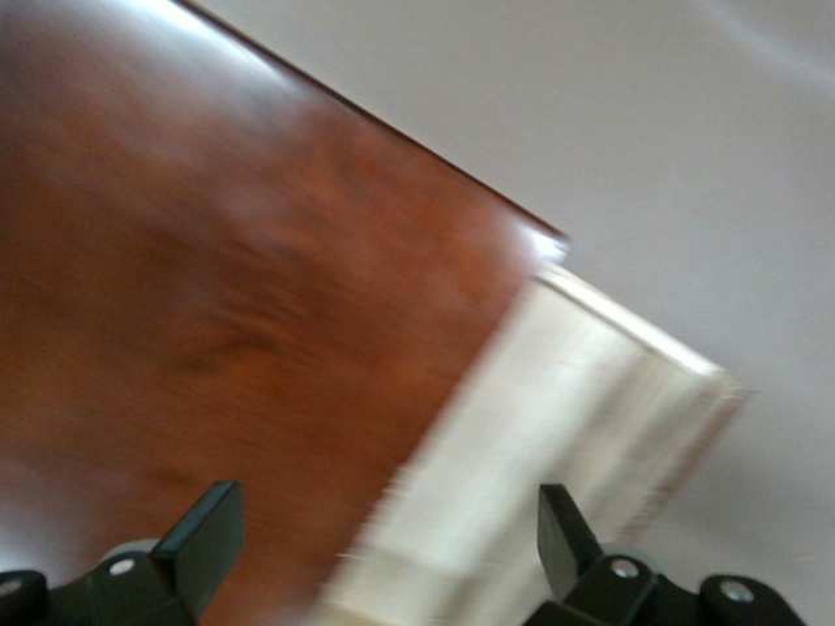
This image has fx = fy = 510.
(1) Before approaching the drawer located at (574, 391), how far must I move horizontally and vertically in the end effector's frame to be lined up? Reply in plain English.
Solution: In gripper coordinates, pointing the fingers straight at the drawer located at (574, 391) calls for a shift of 16 centimeters to the right and 4 centimeters down.
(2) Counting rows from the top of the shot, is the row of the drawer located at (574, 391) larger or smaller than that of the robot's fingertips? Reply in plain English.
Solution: The row number is smaller for the drawer located at (574, 391).
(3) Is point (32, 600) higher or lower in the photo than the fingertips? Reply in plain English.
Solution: In the photo, point (32, 600) appears lower than the fingertips.
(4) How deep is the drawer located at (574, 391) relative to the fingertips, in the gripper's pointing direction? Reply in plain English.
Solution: Only counting the approach direction, the drawer located at (574, 391) is forward of the fingertip plane by 33 centimeters.
